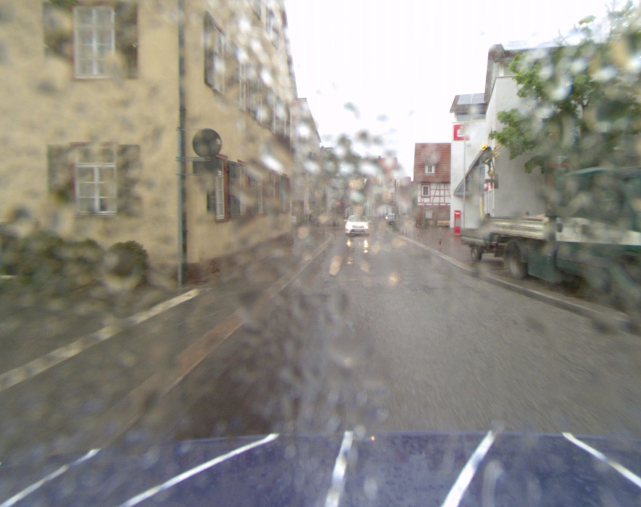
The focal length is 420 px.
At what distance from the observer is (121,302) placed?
8033 millimetres

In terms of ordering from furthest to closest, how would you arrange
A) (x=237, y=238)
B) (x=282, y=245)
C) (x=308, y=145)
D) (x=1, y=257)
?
(x=308, y=145) → (x=282, y=245) → (x=237, y=238) → (x=1, y=257)

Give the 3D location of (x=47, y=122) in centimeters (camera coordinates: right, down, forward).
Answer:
(-568, -278, 918)

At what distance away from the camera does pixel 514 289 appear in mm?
9215

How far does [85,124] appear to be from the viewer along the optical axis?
911 cm

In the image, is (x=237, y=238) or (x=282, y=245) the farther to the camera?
(x=282, y=245)

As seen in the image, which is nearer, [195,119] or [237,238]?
[195,119]

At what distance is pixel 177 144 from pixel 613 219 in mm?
7957

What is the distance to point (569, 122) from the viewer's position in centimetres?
1613

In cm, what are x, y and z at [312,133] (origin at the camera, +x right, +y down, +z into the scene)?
(-83, -1620, 5624)

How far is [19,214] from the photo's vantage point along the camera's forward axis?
31.2 feet

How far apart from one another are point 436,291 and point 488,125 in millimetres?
20984

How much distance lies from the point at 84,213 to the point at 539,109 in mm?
19600

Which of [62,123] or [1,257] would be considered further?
[62,123]

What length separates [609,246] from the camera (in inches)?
239

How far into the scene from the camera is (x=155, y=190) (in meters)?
9.11

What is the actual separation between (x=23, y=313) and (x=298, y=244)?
13.1 metres

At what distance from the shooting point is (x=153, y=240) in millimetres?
9242

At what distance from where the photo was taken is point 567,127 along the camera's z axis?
634 inches

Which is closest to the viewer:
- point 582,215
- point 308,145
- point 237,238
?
point 582,215

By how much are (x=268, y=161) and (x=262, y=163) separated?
28.4 inches

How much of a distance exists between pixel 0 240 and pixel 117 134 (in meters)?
2.87

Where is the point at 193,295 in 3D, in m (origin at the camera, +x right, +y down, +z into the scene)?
(-2.52, 0.83, 8.95)
